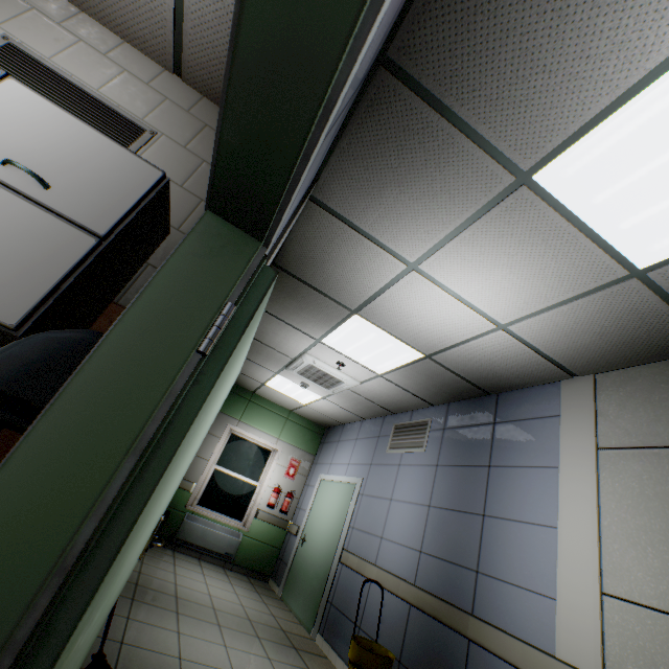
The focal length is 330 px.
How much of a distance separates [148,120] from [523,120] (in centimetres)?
199

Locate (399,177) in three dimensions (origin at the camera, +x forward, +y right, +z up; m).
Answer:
(2.10, 0.41, 0.99)

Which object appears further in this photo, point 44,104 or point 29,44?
point 29,44

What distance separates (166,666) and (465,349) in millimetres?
3737

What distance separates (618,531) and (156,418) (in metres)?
3.10

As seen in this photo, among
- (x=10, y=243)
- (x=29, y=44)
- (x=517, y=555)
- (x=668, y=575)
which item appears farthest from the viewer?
(x=517, y=555)

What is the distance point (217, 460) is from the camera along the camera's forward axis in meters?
7.21

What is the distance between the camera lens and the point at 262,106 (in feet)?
2.43

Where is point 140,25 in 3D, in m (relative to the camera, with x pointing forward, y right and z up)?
(1.88, -1.09, 1.74)

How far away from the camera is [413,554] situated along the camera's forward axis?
3.85 metres

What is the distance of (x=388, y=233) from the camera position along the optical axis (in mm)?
2512

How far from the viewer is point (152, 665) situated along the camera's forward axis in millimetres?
2607

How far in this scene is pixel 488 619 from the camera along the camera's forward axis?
9.19ft

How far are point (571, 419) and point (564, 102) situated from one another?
2.59 meters

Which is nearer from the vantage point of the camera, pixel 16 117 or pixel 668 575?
pixel 16 117

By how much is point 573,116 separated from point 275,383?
19.3ft

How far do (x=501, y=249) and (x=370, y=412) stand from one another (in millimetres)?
4335

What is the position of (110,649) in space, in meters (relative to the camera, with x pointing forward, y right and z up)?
(2.59, -1.73, -2.44)

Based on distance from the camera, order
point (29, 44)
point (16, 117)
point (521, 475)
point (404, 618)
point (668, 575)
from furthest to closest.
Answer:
point (404, 618) → point (521, 475) → point (668, 575) → point (29, 44) → point (16, 117)

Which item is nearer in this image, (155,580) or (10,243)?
(10,243)

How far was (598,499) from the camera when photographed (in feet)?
8.35

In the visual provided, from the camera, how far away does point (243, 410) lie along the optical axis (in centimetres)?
759

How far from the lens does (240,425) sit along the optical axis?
7461 mm
